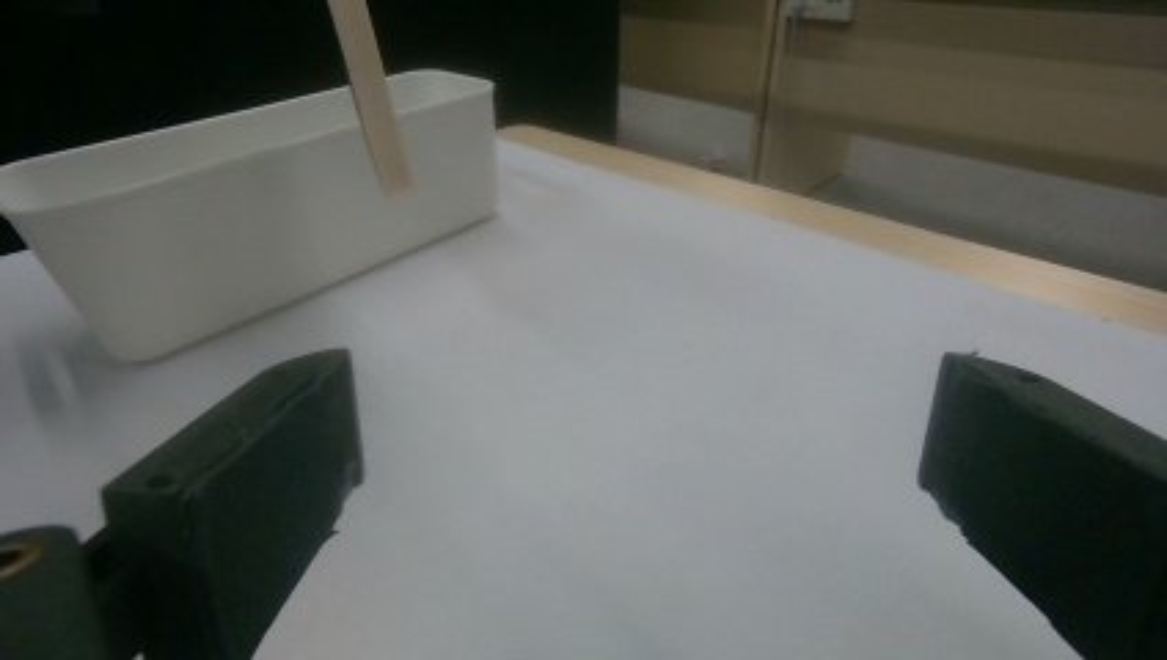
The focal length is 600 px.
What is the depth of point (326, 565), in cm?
21.8
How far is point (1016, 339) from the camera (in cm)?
30.7
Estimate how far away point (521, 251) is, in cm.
41.0
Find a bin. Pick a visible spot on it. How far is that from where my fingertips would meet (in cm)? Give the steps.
Where the fingertips would meet: pixel (629, 364), depth ≈ 11.2 cm
Bin: pixel (249, 207), depth ≈ 32.3 cm
Forward = object depth - fingertip depth = 32.3 - 11.2 = 21.1 cm
Right of the fingertips ≈ -19.0 cm
Down from the fingertips ≈ -7.3 cm
Distance = √(forward² + right² + down²) = √(21.1² + (-19.0)² + (-7.3)²) = 29.3 cm
